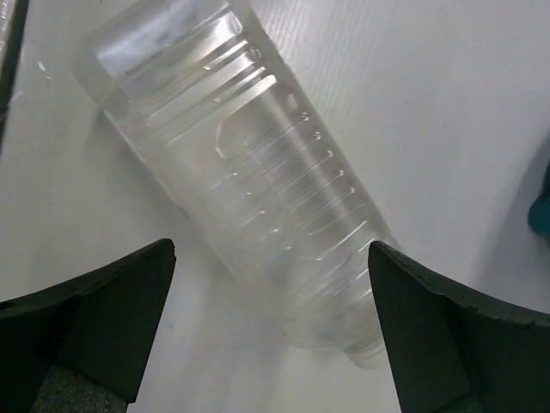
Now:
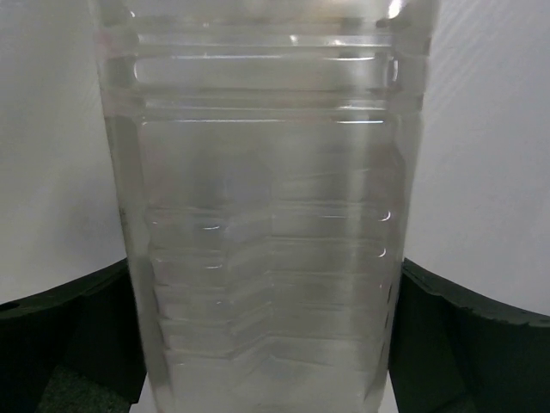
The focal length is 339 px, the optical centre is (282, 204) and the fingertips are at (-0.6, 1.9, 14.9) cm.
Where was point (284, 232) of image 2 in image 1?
[264, 161]
